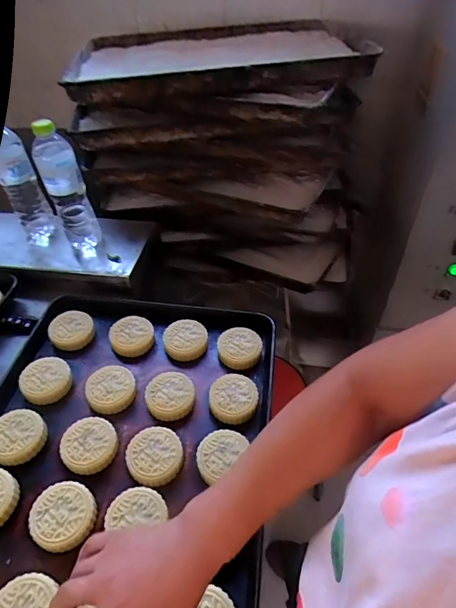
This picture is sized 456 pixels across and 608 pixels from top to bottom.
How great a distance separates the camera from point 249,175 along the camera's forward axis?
0.876 m

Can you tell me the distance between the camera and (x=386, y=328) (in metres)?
1.118

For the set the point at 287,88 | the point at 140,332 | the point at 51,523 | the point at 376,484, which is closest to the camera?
the point at 376,484

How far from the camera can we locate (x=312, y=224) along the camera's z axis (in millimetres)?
936

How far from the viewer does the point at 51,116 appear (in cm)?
124.1

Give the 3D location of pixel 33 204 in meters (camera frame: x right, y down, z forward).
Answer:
(-0.373, -0.190, 0.754)

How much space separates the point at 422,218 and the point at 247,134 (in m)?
0.437

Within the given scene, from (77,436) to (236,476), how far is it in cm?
26.8

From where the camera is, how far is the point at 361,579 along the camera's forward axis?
234 millimetres

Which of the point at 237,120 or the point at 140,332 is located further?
the point at 237,120

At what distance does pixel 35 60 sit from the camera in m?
1.088

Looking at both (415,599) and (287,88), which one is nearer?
(415,599)

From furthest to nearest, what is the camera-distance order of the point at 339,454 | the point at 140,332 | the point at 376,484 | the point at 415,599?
1. the point at 140,332
2. the point at 339,454
3. the point at 376,484
4. the point at 415,599

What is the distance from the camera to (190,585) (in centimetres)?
33.3

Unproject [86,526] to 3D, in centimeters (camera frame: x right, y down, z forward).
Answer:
(-16.4, 25.9, 45.7)

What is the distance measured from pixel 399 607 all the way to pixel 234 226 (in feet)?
2.620

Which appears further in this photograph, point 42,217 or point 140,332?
point 42,217

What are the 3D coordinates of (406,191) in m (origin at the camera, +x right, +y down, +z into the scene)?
(0.553, -0.347, 1.219)

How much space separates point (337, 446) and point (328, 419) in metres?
0.024

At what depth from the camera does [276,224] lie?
0.835 metres

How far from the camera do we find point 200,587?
33.4 cm

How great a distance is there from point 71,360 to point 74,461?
18.5 centimetres

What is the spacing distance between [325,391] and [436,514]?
0.150 meters
